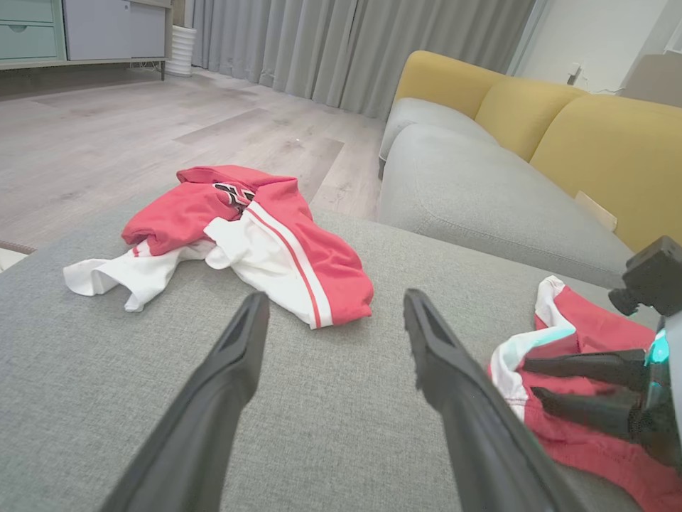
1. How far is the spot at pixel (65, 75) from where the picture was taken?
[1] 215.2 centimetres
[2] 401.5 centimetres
1
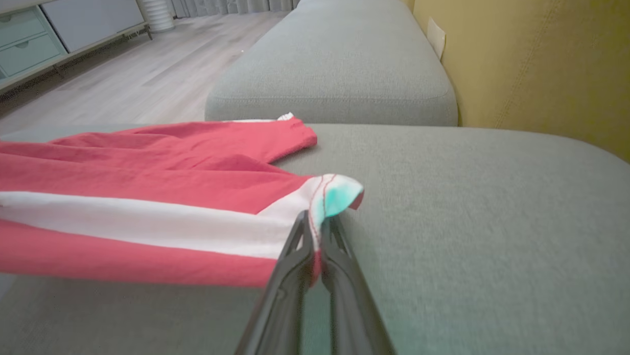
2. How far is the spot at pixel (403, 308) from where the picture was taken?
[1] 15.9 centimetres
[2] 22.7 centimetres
1
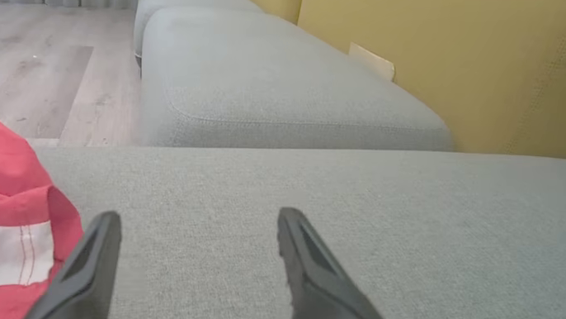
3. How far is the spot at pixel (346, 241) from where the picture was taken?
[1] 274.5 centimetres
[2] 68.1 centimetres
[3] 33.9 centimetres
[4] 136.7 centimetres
3
